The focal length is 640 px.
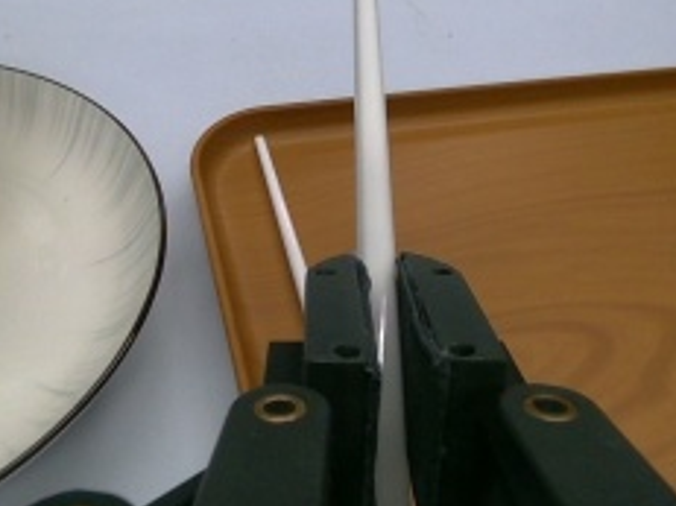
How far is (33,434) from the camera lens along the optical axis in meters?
0.15

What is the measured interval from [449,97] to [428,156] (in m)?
0.03

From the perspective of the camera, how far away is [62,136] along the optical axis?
219 mm

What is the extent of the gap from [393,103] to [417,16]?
0.317 ft

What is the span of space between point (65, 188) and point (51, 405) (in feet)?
0.28

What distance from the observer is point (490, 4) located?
35.9 cm

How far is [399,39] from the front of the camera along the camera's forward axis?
323mm

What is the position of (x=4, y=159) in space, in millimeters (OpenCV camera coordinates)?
(-117, -33, 217)

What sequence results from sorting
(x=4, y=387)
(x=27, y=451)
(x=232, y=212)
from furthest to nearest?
(x=232, y=212) > (x=4, y=387) > (x=27, y=451)

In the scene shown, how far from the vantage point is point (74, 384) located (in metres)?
0.16

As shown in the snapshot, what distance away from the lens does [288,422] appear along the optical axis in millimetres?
66

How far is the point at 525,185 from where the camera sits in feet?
0.84

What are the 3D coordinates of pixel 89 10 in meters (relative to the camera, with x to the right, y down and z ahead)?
(-0.122, -0.119, 0.310)

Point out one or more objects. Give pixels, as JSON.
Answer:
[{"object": "white chopstick", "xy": [367, 97]}]

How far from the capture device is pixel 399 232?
0.754ft

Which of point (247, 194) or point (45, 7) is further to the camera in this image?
point (45, 7)

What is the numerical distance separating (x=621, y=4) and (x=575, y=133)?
144 mm

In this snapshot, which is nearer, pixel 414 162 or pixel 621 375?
pixel 621 375
